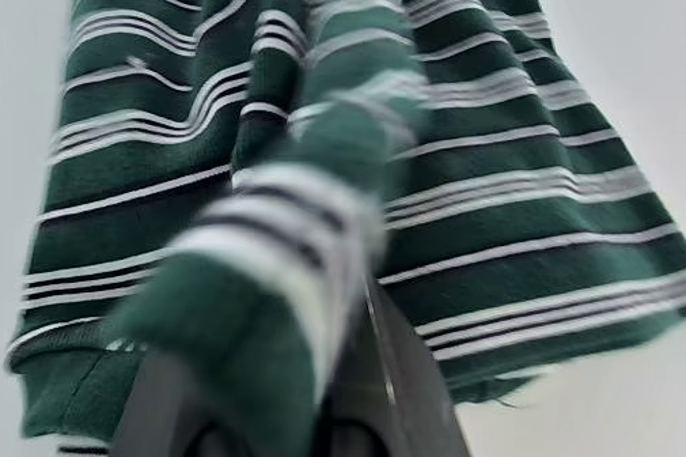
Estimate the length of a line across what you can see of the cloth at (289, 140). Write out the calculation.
True size ≈ 19.0 cm
Edges: (28, 263), (545, 20)
Size in pixels = √((545 - 28)² + (263 - 20)²) = 571 px
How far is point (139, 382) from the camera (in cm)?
6.2
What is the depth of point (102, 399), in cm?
8.8
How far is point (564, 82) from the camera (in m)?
0.150
